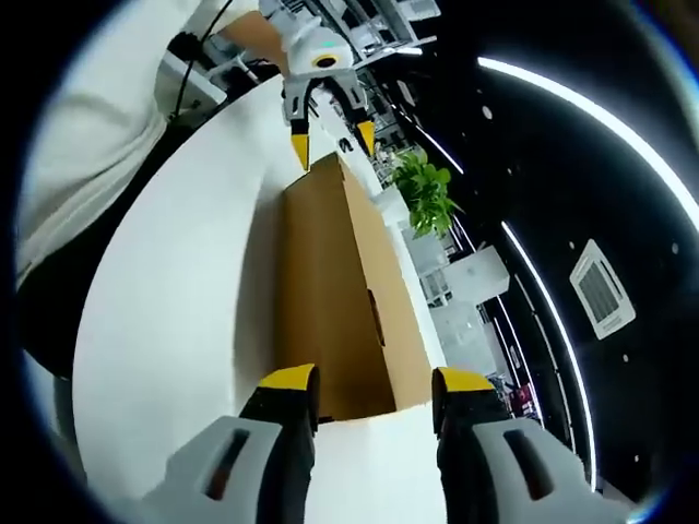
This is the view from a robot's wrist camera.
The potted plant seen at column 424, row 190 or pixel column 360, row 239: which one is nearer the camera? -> pixel column 360, row 239
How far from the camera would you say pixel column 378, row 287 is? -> about 17.9 centimetres
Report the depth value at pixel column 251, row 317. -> about 17.2 centimetres
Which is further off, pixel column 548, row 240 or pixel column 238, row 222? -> pixel column 548, row 240
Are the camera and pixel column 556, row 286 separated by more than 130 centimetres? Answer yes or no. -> yes
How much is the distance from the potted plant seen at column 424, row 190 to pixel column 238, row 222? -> about 72.3 centimetres
